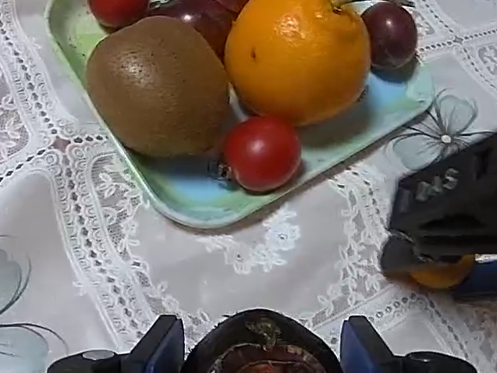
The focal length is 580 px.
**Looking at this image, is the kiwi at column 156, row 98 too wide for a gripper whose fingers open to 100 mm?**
No.

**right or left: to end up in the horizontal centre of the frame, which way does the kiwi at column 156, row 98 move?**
Right.

